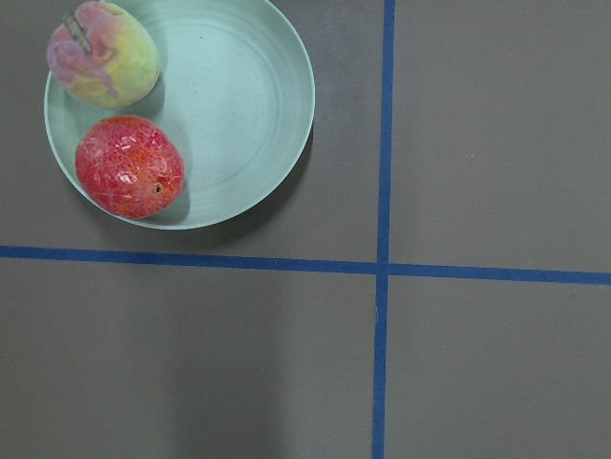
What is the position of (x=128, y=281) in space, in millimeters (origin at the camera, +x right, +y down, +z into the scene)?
(-154, 47, 382)

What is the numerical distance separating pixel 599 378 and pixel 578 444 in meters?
0.058

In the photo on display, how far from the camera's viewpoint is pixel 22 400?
369 mm

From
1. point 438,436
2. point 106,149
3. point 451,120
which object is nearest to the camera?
point 106,149

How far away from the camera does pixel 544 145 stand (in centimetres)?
40.0

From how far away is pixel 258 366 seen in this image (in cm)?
37.4

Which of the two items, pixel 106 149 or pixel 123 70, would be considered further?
pixel 123 70

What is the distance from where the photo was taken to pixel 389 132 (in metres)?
0.400

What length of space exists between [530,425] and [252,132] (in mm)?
346

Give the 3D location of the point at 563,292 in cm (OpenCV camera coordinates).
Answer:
(22.5, 5.6, 38.3)

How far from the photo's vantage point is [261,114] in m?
0.397

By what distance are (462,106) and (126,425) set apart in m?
0.405

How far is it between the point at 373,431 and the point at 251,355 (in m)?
0.120

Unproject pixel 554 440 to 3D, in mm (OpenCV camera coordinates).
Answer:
(209, 178, 368)

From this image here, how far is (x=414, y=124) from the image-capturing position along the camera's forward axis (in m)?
0.401

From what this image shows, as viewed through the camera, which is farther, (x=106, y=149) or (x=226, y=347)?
(x=226, y=347)

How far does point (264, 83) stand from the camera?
399 mm

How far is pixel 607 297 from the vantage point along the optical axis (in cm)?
38.3

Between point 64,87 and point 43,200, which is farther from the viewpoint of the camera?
point 43,200

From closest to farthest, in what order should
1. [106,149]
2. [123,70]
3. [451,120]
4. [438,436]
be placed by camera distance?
1. [106,149]
2. [123,70]
3. [438,436]
4. [451,120]

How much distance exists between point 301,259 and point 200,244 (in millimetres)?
89

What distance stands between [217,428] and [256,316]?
98 millimetres

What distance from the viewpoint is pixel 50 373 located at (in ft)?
1.221
